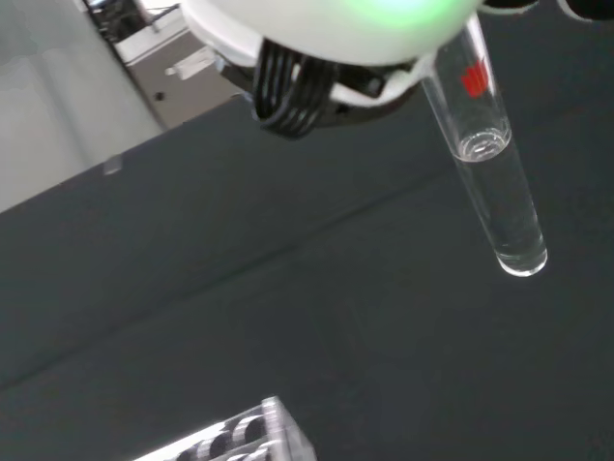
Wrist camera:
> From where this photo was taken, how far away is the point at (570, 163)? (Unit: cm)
Its depth is about 51.9 cm.
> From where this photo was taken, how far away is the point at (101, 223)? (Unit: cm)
I'd say 70.8 cm.
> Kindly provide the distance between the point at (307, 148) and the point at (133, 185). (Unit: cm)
That's roughly 23.2 cm.
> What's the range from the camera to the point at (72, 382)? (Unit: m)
Estimated at 0.543 m.
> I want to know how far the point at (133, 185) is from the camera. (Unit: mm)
Somewhere near 742 mm.
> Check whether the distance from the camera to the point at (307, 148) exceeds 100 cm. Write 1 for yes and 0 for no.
0
